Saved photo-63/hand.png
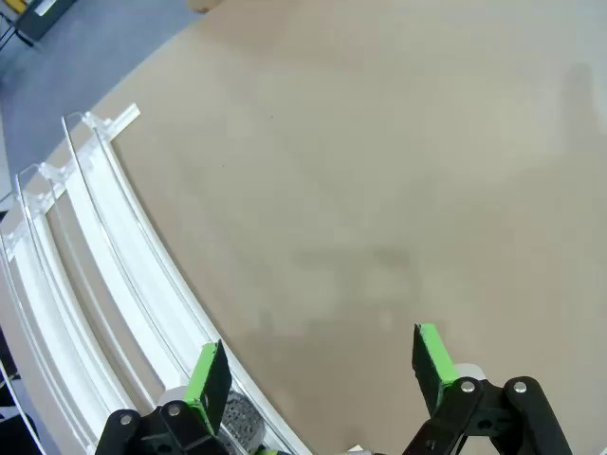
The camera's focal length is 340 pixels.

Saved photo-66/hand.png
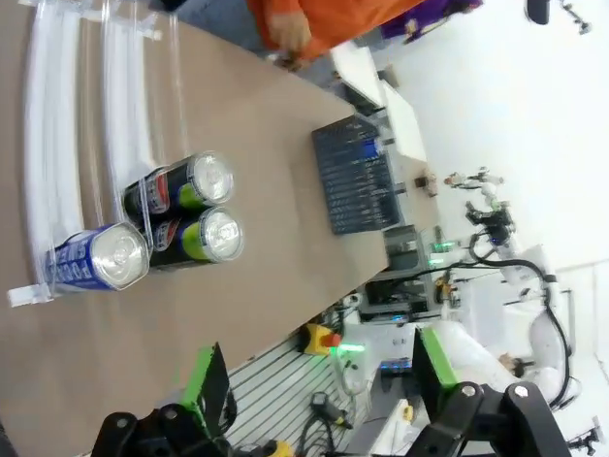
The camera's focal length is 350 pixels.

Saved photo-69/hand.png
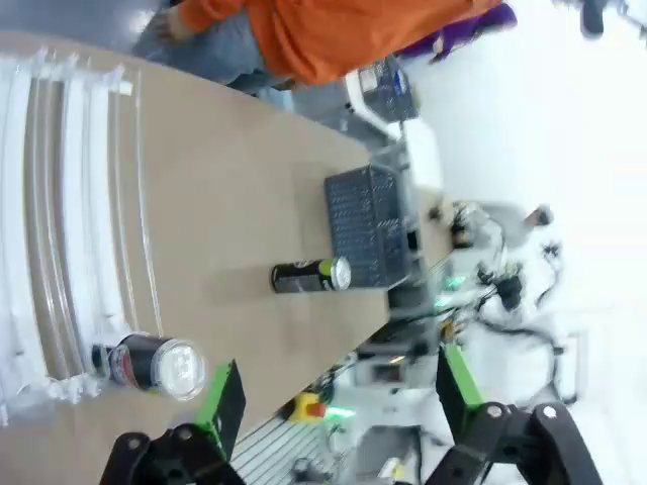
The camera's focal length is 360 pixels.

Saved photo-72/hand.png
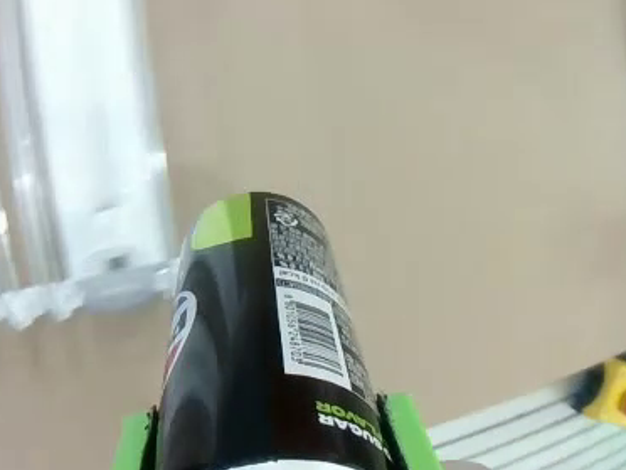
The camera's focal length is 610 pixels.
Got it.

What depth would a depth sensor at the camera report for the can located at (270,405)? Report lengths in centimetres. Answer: 11.6
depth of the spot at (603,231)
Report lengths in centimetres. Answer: 52.1
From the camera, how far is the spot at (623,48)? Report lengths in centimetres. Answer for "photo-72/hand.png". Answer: 50.9
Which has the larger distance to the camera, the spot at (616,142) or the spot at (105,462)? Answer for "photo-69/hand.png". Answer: spot at (616,142)
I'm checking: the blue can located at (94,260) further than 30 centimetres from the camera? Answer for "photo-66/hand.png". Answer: No.
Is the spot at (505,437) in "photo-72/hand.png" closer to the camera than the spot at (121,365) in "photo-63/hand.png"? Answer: No.
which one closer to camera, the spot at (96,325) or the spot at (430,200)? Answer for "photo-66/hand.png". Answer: spot at (96,325)
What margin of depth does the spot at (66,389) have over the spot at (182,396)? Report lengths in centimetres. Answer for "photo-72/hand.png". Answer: 26.6
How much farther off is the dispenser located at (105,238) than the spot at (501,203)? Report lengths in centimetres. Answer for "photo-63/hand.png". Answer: 3.6
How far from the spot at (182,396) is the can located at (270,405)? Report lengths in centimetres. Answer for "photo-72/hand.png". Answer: 2.3
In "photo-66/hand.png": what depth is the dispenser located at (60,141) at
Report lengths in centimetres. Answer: 32.5
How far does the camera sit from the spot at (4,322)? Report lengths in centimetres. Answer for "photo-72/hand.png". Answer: 37.6
